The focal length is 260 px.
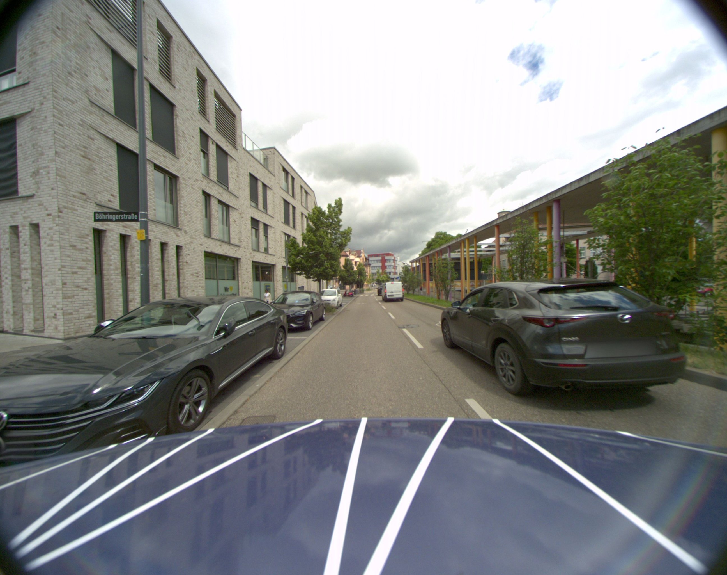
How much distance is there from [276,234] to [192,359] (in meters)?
22.1

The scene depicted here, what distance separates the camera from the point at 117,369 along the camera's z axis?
2.59m

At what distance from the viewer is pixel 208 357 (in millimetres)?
3184

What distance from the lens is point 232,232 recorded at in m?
17.0

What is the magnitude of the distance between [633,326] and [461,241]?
2640 cm

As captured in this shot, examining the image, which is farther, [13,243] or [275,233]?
[275,233]

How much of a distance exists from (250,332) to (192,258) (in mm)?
11244

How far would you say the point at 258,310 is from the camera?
514 centimetres

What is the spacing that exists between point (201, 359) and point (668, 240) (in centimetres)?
765

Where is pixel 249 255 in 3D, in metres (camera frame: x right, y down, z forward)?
(-8.59, -2.61, 18.97)

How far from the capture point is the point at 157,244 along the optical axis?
11015 millimetres

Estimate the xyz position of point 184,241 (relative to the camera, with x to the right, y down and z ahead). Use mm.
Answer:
(-8841, -2364, 12514)

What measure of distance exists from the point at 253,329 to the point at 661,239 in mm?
7398

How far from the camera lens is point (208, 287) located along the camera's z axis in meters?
14.7

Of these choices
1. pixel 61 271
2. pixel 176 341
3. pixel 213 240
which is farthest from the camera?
pixel 213 240

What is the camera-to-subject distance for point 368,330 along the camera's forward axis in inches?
384

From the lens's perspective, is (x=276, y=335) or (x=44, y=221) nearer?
(x=276, y=335)

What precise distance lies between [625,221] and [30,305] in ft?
50.3

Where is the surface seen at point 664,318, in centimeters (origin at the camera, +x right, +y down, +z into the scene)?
(270, 25, 229)

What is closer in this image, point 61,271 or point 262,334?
point 262,334

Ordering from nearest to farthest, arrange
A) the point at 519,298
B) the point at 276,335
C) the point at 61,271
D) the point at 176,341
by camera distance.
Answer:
the point at 519,298
the point at 176,341
the point at 276,335
the point at 61,271

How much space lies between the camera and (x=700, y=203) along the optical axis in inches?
168

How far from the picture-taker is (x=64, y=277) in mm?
7660
